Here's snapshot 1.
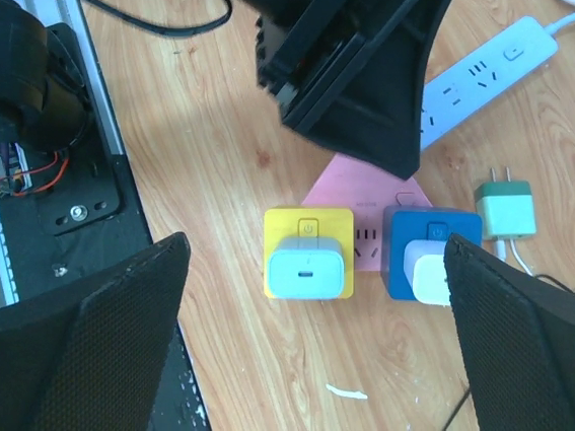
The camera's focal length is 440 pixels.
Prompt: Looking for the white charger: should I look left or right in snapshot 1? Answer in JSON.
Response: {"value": "right"}

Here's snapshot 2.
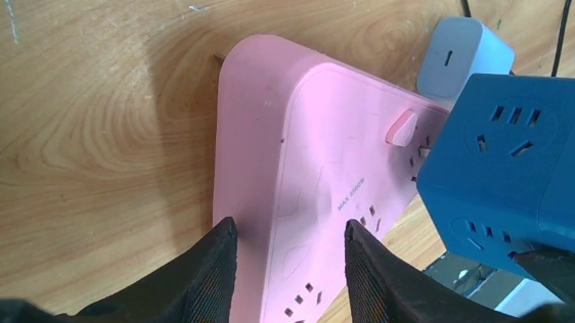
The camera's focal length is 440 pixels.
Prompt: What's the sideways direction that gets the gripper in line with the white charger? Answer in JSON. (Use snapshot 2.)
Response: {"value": "right"}

